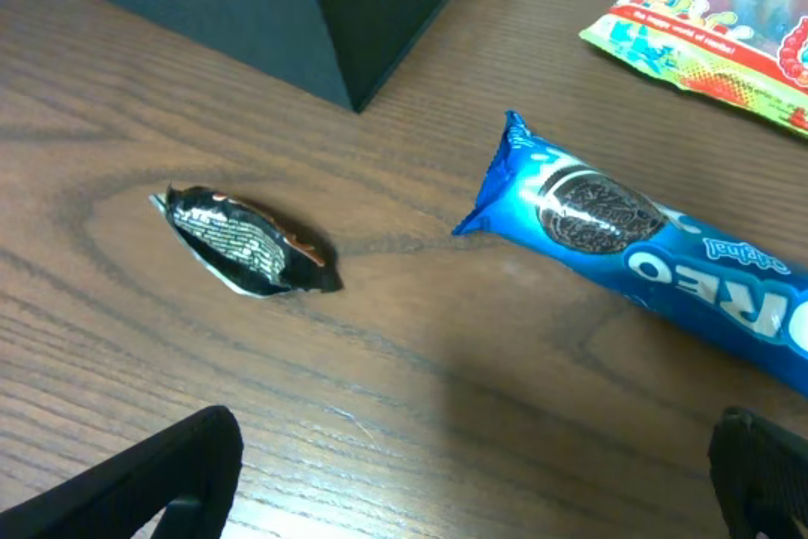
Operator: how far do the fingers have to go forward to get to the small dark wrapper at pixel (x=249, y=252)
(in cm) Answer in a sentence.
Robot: The small dark wrapper at pixel (x=249, y=252) is 10.3 cm ahead.
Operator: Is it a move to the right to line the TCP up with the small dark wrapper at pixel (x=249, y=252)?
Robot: No.
